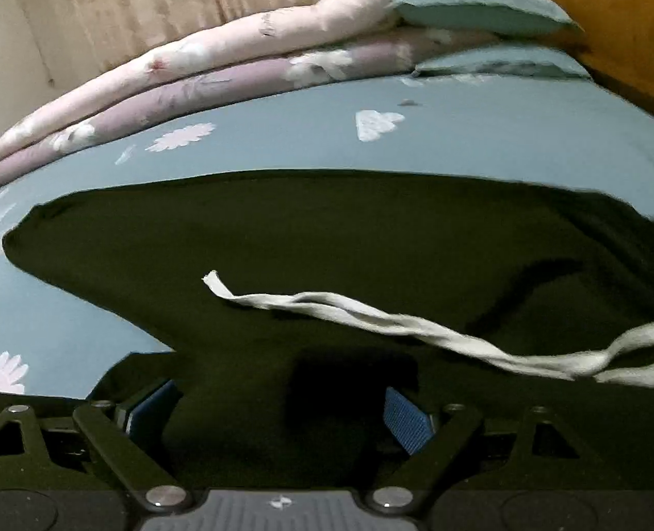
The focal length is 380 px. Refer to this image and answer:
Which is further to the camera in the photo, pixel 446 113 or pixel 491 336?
pixel 446 113

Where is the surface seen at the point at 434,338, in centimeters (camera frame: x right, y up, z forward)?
(5.7, -3.7, 19.5)

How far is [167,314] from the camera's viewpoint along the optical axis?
26.5cm

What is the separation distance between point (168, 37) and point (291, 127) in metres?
2.083

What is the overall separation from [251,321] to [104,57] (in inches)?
109.06

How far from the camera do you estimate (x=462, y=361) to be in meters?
0.184

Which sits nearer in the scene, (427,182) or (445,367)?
(445,367)

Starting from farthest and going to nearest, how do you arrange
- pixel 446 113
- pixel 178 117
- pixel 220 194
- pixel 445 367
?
pixel 178 117 > pixel 446 113 > pixel 220 194 > pixel 445 367

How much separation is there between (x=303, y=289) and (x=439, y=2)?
734mm

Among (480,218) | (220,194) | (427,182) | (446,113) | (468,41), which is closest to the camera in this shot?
(480,218)

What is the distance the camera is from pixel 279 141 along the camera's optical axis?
53.1 cm

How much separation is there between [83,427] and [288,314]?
0.170 metres

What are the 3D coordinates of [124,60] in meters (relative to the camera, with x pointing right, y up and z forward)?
(-1.318, 1.442, 2.084)

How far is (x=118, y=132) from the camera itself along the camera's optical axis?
91.5 cm

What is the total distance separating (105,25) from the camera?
6.242 ft

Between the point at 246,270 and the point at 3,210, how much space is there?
854 millimetres

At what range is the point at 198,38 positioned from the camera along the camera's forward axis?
2.692ft

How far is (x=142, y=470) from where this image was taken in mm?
60

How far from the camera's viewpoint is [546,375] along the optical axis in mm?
152

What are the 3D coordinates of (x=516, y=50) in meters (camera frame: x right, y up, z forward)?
(0.435, 0.483, 0.688)

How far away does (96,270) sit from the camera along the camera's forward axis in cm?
34.3

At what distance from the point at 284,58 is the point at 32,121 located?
0.915m
